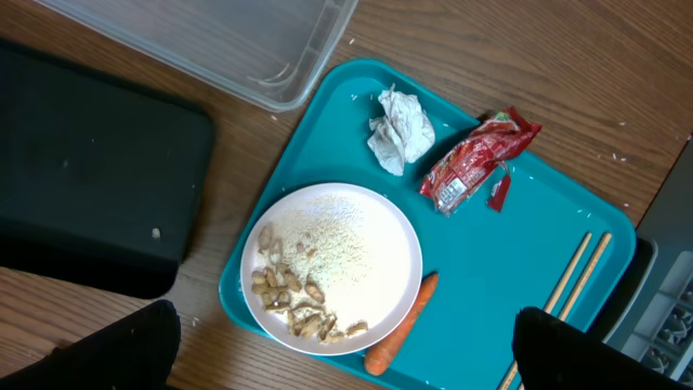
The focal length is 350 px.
Check which of the white tissue @ (403, 139) and the teal tray @ (499, 255) is farther from the camera.
teal tray

What's the minimum gripper opening that fits around the white bowl @ (393, 233), in mm? Number only.
186

Length of the straight line joining the red wrapper @ (499, 140) and the teal tray @ (499, 255), in mm? Number only.
135

Give your best guess for how wide the plate @ (332, 200) is. In mm, please. Number only.
186

What is the distance between the white bowl @ (393, 233) and the plate @ (332, 200), measured point to point, in mm? Number only.
73

